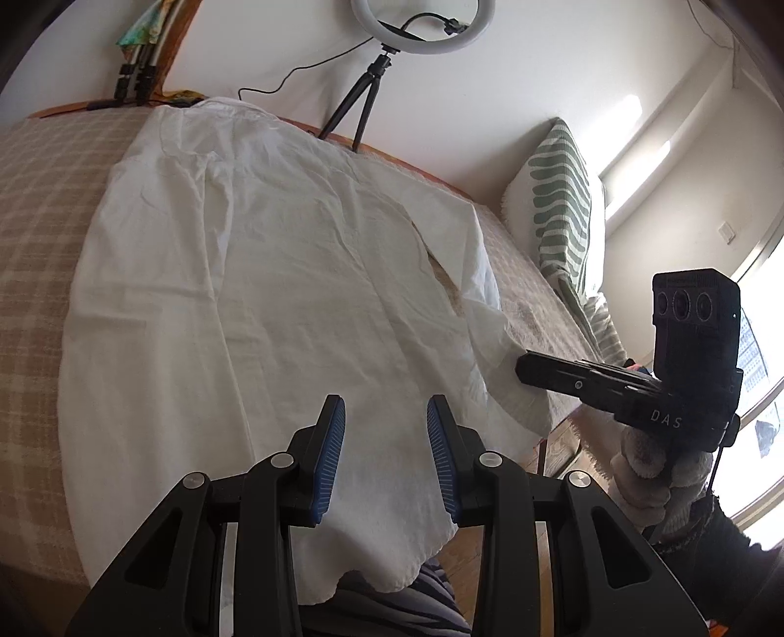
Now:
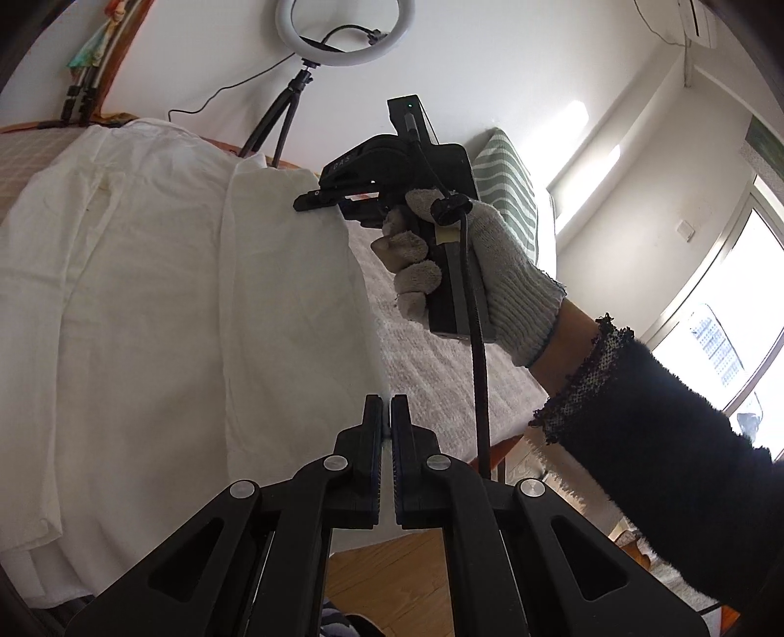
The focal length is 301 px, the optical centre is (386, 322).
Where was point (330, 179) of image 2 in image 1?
moved
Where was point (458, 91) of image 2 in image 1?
[526, 82]
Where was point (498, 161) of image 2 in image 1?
[559, 151]
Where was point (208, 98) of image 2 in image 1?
[281, 77]
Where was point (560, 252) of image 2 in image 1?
[607, 240]
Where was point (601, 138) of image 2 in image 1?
[652, 132]
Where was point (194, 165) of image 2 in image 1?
[286, 151]
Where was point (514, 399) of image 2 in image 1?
hidden
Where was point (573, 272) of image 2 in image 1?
[617, 261]
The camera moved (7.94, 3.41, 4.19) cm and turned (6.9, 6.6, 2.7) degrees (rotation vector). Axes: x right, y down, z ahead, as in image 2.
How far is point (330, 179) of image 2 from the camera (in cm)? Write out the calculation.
In image 1: it moved, so can't triangulate
Estimated depth ~ 22.4 cm
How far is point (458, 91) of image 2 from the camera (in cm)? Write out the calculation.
In image 1: (526, 82)
Lens distortion: too large to triangulate
Estimated depth ~ 59.8 cm
